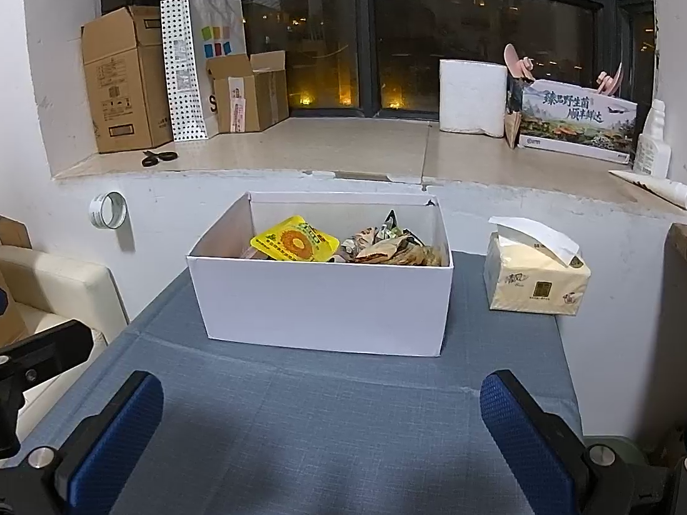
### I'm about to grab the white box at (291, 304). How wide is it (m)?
0.28 m.

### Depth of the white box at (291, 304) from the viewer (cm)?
41 cm.

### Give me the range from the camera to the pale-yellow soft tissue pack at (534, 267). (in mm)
431 mm.

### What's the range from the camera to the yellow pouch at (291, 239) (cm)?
49 cm.

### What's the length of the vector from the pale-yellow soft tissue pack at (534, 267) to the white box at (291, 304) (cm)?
31 cm.

